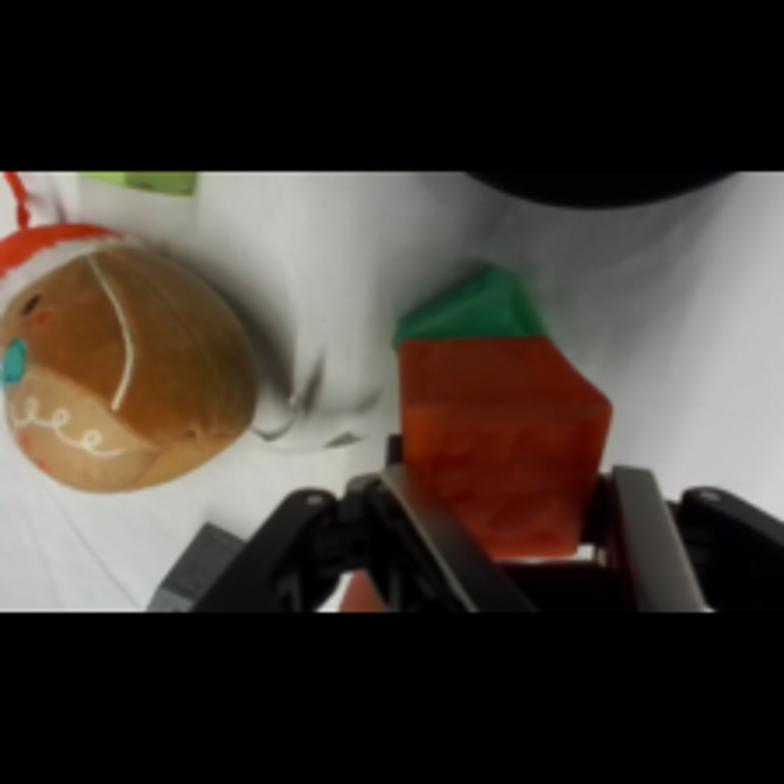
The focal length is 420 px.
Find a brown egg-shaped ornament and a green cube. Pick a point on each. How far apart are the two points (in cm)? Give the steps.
Brown egg-shaped ornament: pixel (120, 372), depth ≈ 13.9 cm
Green cube: pixel (474, 309), depth ≈ 15.6 cm
Gap across the image ≈ 12.2 cm
Depth gap = 15.6 − 13.9 = 1.7 cm
Total distance = √(gap across the image² + depth gap²) = √(12.2² + 1.7²) = 12.3 cm
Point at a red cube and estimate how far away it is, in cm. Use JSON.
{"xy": [505, 442], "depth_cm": 11.3}
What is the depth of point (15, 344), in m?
0.147
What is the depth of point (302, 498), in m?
0.106
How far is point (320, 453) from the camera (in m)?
0.237
